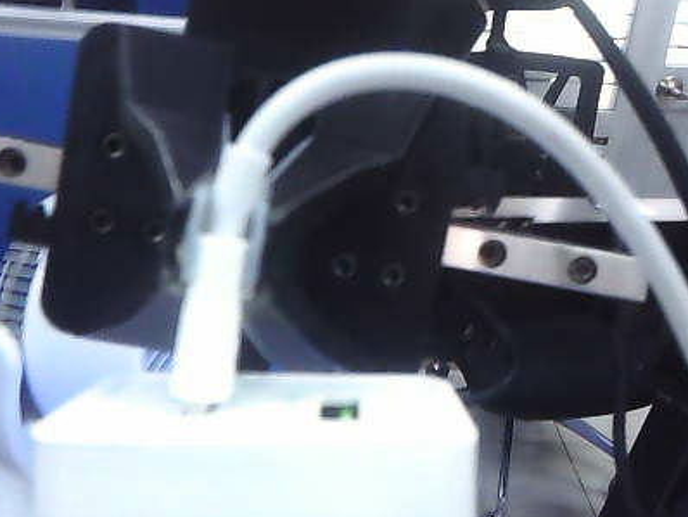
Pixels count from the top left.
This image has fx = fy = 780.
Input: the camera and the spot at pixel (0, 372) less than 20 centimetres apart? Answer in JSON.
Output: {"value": false}
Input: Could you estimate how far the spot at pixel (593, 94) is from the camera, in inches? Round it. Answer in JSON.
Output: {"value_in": 74}
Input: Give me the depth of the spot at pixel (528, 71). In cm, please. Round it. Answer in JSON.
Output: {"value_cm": 191}
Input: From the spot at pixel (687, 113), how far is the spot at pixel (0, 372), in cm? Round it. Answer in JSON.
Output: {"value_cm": 193}
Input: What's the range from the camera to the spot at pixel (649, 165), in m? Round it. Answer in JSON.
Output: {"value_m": 2.13}
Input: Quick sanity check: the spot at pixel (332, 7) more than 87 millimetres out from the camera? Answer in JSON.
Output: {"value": true}
